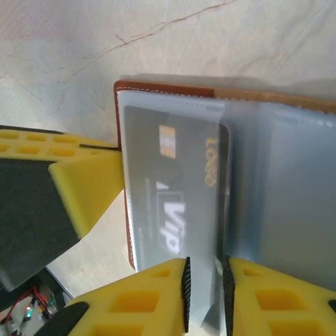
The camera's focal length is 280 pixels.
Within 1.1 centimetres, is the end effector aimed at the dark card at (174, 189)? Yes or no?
no
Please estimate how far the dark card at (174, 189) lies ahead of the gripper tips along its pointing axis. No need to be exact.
0.02 metres
